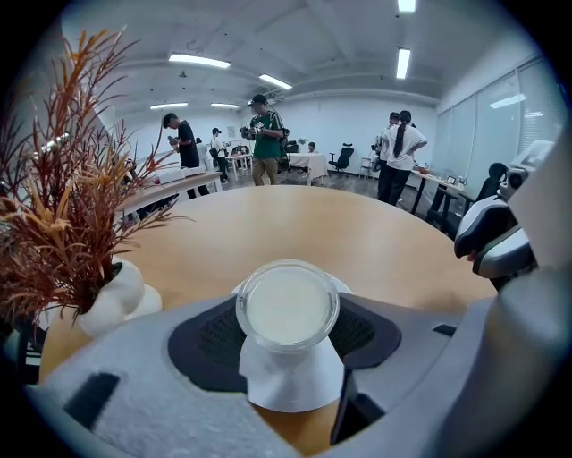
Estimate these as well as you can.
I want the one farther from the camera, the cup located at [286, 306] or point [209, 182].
point [209, 182]
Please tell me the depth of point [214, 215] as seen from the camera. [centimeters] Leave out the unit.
36.9
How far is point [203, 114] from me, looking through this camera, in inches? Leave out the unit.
160.0
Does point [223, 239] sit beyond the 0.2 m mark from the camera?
yep
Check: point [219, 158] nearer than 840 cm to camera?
yep
